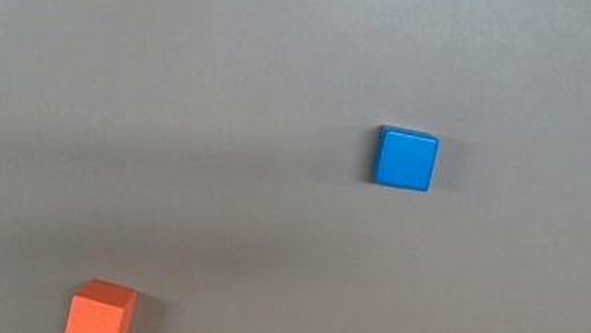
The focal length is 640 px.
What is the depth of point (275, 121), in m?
0.620
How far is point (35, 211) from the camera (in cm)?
63.7
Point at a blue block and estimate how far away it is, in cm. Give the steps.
Position in the image: (407, 154)
Opposite edges: (378, 154), (433, 163)
Size in pixels = √((433 - 378)² + (163 - 154)²) = 56 px
Actual size ≈ 5.1 cm
Depth = focal length · actual size / size in pixels = 640 · 5.1 / 56 = 58.3 cm
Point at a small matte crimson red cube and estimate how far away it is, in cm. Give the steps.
Position in the image: (102, 309)
Opposite edges: (72, 308), (129, 323)
Size in pixels = √((129 - 72)² + (323 - 308)²) = 59 px
Actual size ≈ 5.5 cm
Depth = focal length · actual size / size in pixels = 640 · 5.5 / 59 = 59.7 cm
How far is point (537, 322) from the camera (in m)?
0.663
